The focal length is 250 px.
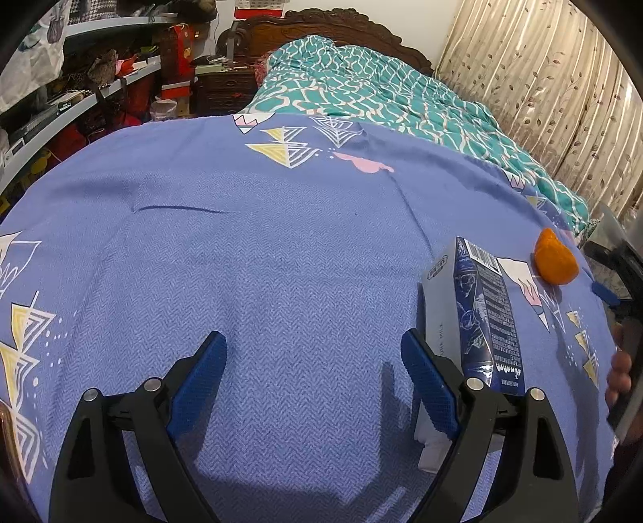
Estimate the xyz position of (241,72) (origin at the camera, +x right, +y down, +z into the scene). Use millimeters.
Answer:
(-462, -1238, 1122)

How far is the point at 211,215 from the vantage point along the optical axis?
173mm

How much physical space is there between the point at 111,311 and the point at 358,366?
14.9 cm

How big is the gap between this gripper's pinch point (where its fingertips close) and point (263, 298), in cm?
3.7

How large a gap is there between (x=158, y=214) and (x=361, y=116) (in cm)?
60.1

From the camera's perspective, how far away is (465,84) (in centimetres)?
125.7

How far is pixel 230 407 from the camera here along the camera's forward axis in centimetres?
10.0

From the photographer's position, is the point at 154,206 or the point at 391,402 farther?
the point at 154,206

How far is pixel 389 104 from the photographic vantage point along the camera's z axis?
2.345ft

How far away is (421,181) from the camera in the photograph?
0.982 feet

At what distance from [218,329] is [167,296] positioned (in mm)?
39

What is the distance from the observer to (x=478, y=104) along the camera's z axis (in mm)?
1022

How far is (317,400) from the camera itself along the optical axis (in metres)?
0.11

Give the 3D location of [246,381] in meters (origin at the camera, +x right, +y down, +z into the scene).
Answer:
(-0.034, 0.054, 0.110)

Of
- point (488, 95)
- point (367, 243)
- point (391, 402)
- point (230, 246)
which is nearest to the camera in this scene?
point (391, 402)

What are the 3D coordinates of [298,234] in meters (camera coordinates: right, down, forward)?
(-0.012, -0.027, 0.180)

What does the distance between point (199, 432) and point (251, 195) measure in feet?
0.58

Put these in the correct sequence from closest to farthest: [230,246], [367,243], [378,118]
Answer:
[230,246] → [367,243] → [378,118]

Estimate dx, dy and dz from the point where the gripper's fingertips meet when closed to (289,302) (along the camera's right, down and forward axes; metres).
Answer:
(-0.015, -0.017, 0.013)

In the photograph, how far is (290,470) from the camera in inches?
3.39

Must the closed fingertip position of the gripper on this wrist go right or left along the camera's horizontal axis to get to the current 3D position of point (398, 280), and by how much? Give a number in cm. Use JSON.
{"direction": "right", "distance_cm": 6.0}

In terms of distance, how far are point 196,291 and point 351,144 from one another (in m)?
0.31

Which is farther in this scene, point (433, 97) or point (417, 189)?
point (433, 97)

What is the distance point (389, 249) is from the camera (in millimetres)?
192

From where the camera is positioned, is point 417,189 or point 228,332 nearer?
point 228,332

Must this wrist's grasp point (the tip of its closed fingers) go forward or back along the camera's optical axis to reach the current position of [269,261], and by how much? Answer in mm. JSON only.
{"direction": "forward", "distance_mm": 28}

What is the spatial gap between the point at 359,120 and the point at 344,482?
0.48 meters
